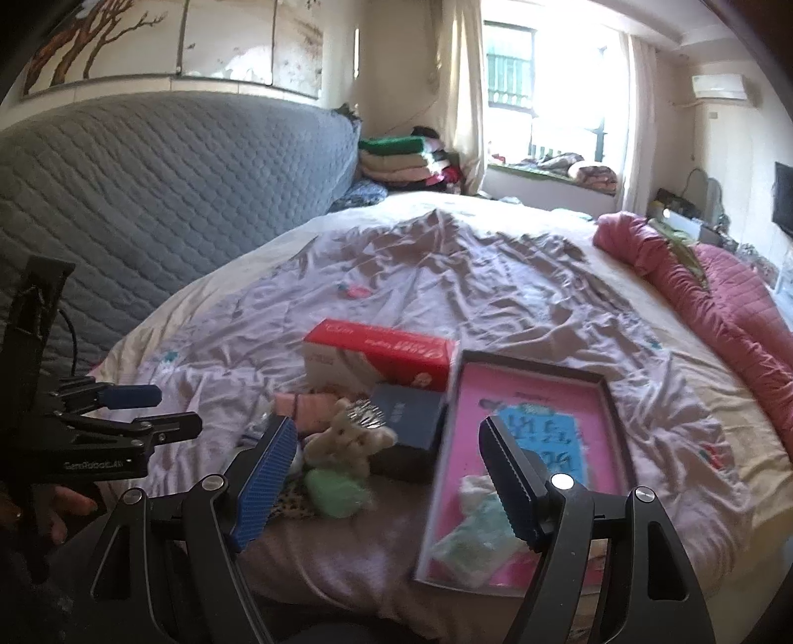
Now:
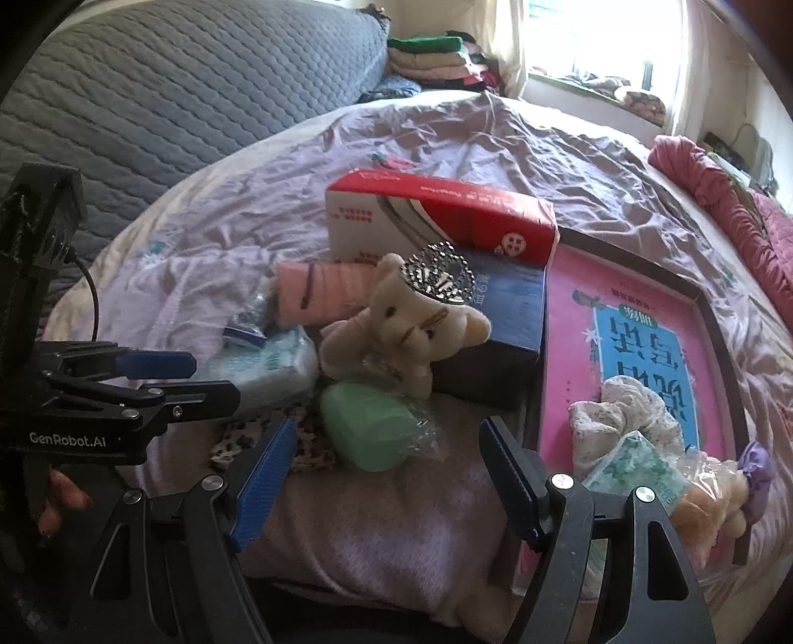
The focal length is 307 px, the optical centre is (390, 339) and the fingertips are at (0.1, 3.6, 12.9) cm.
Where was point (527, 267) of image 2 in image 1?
[431, 394]
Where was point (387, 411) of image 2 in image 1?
[343, 483]
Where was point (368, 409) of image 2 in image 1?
[333, 482]
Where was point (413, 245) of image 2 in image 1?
[359, 381]
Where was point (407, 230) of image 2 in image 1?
[356, 371]
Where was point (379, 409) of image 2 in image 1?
[339, 482]
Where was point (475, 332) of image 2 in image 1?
[386, 441]
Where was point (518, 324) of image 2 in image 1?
[418, 433]
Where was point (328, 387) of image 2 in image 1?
[309, 471]
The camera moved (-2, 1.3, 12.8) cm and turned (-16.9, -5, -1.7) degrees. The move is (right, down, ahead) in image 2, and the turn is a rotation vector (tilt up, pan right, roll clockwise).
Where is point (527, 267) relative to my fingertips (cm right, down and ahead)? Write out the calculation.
Match in image 1: (431, 394)
Lens distortion: too large to triangulate
Depth: about 18.1 cm
Right of the camera: about 8.9 cm
Down from the camera: about -4.7 cm
From the fingertips = (right, down, depth) - fingertips = (8.9, -4.7, 18.1) - (0.1, 3.6, 12.9) = (8.8, -8.3, 5.2) cm
If I closed now, would that point be between the fingertips? no
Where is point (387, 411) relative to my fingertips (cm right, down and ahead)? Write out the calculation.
Match in image 1: (343, 483)
Lens distortion: too large to triangulate
Depth: about 14.3 cm
Right of the camera: about -0.2 cm
Down from the camera: about 3.5 cm
From the fingertips = (right, down, depth) - fingertips = (-0.2, 3.5, 14.3) - (0.1, 3.6, 12.9) = (-0.3, -0.1, 1.4) cm
If I closed now, would that point be between the fingertips? maybe
